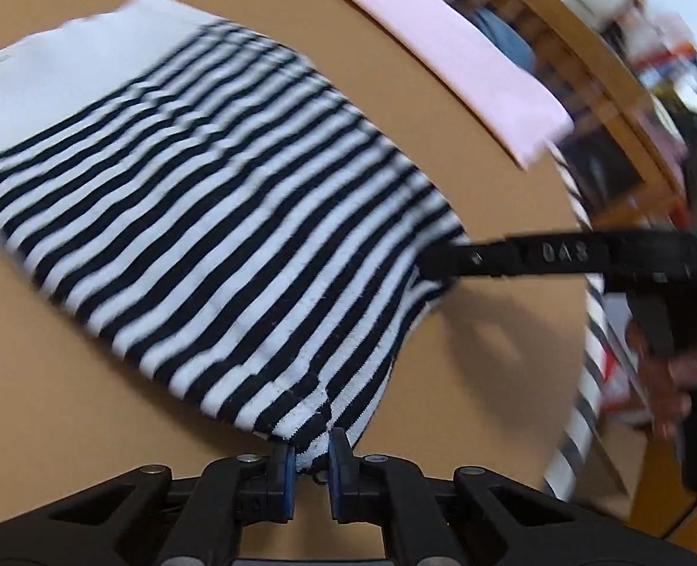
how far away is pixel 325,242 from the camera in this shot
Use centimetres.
Approximately 21.2 centimetres.
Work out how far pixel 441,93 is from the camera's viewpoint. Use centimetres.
Approximately 39.0 centimetres.
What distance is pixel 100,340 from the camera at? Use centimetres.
Approximately 16.1 centimetres.
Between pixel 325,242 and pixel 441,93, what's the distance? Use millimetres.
Approximately 263 millimetres.
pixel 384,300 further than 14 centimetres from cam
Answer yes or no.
Yes.
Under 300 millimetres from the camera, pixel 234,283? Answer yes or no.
Yes.
